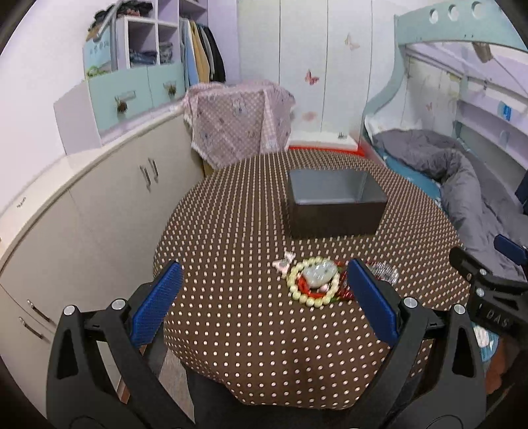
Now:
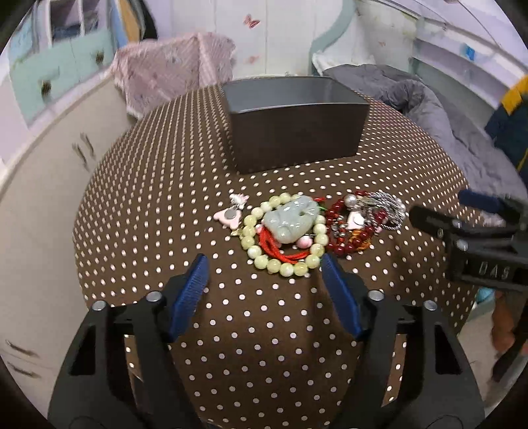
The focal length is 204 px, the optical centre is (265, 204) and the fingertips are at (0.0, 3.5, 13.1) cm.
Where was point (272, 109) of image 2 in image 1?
[321, 204]
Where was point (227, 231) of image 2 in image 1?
[279, 274]
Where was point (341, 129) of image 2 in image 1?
[366, 216]
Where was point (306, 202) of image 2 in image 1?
[330, 264]
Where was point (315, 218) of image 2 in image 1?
[334, 275]
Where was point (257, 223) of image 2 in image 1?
[298, 273]
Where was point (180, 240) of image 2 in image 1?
[247, 274]
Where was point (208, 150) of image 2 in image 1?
[271, 215]
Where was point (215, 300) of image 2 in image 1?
[264, 311]
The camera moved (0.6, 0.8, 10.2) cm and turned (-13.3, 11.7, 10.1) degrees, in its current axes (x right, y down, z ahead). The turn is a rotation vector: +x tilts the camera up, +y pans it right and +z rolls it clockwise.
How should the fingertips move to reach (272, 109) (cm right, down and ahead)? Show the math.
In image 1: (321, 204)
Lens distortion: too large to triangulate
Depth ≈ 15.7 cm
Right of the camera ≈ 0.6 cm
Down from the camera ≈ -7.9 cm
Offset = (right, down, depth) − fingertips = (0.6, -7.9, 15.7) − (0.0, 3.5, 13.1) = (0.6, -11.4, 2.6) cm
If I closed now, would that point be between the fingertips? no
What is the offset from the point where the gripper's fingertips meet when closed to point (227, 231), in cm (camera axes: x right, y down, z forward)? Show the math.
In image 1: (279, 274)
Lens distortion: too large to triangulate
Depth ≈ 15.6 cm
Right of the camera = (x − centre x) × depth / focal length = (227 − 265) × 15.6 / 204 = -2.9 cm
Down from the camera = (y − centre y) × depth / focal length = (231 − 204) × 15.6 / 204 = 2.1 cm
Offset = (right, down, depth) − fingertips = (-2.9, 2.1, 15.6) − (0.0, 3.5, 13.1) = (-2.9, -1.4, 2.5) cm
If I closed now, would that point be between the fingertips? no
